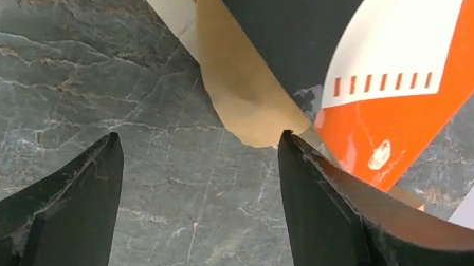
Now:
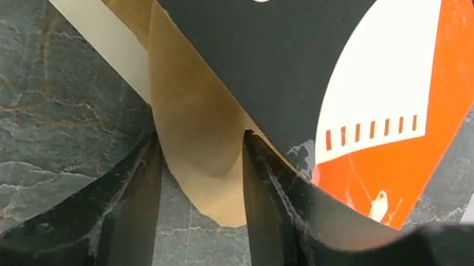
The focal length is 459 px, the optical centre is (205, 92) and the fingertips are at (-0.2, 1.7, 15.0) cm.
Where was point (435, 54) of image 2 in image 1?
[459, 15]
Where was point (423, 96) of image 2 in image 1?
[441, 55]
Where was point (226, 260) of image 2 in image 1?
[254, 163]
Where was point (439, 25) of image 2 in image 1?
out of view
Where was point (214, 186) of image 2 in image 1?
[243, 105]
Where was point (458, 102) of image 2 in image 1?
out of view
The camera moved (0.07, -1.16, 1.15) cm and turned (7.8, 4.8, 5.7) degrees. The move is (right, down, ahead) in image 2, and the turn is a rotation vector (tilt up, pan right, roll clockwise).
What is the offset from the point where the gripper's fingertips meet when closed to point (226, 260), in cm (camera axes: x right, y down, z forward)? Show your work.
Same point in image 1: (254, 163)
Lens distortion: small
Corrected for the turn = (254, 163) rotated by (-7.8, -4.8, -5.7) degrees = (226, 225)
Disparity in y = 225 - 260 = -35 px
Pixels from centre = 225 - 92 = 133 px
Depth = (focal length * move down - pixels from centre * move ahead) / disparity = (459 * (-1.16) - 133 * 1.15) / (-35) = (-532.44 - 152.95) / (-35) = -685.39 / (-35) = 19.6 cm
Right of the camera = (x - centre x) * depth / focal length = (226 - 205) * 19.6 / 459 = 0.9 cm
Down from the camera = (y - centre y) * depth / focal length = (260 - 92) * 19.6 / 459 = 7.2 cm
From the fingertips = (right, down, depth) - fingertips = (0.9, 7.2, 19.6) - (-0.2, 1.7, 15.0) = (1.1, 5.5, 4.6) cm
Between the fingers? no
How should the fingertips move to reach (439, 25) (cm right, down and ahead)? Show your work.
Same point in image 1: out of view, so can't triangulate
Estimated depth ≈ 13.7 cm
Right of the camera = (x - centre x) * depth / focal length = (439 - 205) * 13.7 / 459 = 7.0 cm
Down from the camera = (y - centre y) * depth / focal length = (25 - 92) * 13.7 / 459 = -2.0 cm
From the fingertips = (right, down, depth) - fingertips = (7.0, -2.0, 13.7) - (-0.2, 1.7, 15.0) = (7.2, -3.7, -1.3) cm
Between the fingers? no
